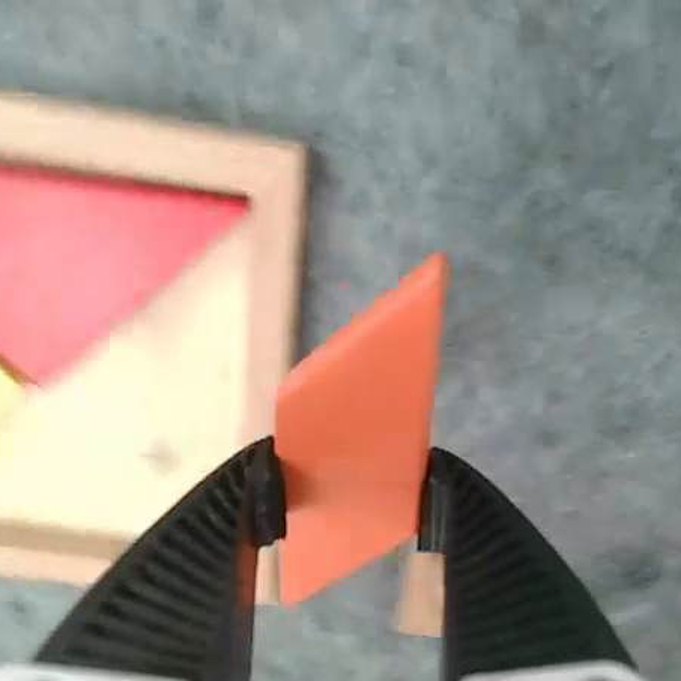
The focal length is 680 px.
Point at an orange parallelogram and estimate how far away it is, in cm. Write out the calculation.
Location: (351, 406)
Endpoints: (275, 418), (429, 436)
Apparent size = sqrt((429 - 275)**2 + (436 - 418)**2) = 155 px
Real size ~ 2.6 cm
Distance = focal length * real size / apparent size = 680 * 2.6 / 155 = 11.4 cm
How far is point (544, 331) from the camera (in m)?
0.17
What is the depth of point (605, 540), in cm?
19.5
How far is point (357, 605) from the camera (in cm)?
21.1
